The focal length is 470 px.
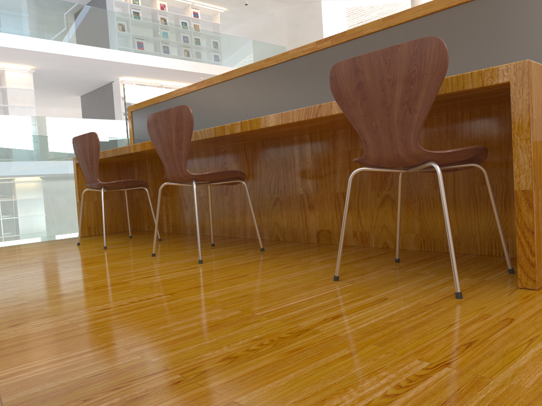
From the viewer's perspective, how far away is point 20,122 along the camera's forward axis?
7.78 m

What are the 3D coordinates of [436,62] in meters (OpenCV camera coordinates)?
(0.43, -0.37, 1.22)

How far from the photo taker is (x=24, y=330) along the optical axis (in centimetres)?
118

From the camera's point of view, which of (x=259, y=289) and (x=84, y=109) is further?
(x=84, y=109)

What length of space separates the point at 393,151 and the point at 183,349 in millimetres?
808

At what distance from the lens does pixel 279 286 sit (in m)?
1.49

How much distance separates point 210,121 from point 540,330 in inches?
96.4

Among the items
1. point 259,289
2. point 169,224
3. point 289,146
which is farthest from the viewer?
point 169,224

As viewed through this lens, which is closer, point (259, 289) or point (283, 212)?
point (259, 289)

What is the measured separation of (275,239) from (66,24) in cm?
753

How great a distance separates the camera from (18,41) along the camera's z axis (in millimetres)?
7662

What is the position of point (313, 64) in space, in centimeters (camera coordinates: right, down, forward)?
(21, -71, 239)

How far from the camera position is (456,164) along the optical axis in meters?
1.52

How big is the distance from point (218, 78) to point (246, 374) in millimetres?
2412

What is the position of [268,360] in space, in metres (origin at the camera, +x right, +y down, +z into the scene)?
(0.00, 0.29, 0.87)

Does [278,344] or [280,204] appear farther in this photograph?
[280,204]

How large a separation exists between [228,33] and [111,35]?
5575 mm

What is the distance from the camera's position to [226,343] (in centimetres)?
98

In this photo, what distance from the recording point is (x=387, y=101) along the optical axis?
1334mm

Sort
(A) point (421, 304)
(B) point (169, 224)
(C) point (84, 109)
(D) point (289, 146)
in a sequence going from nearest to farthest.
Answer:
(A) point (421, 304) < (D) point (289, 146) < (B) point (169, 224) < (C) point (84, 109)

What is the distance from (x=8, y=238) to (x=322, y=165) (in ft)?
7.48

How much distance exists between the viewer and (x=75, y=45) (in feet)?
27.2

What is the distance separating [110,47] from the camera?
8839mm
